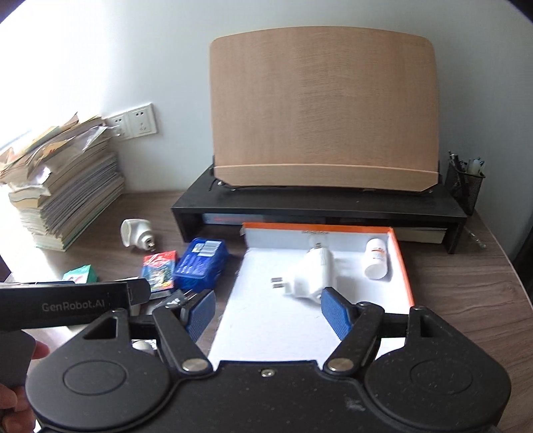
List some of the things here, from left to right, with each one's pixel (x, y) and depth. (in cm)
green small box: [85, 274], 34.9 cm
white wall socket: [140, 121], 53.7 cm
blue plastic box: [199, 269], 33.7 cm
white plug adapter: [315, 271], 28.6 cm
white pill bottle: [374, 263], 30.9 cm
black monitor stand: [434, 207], 32.5 cm
black mesh pen holder: [464, 187], 39.1 cm

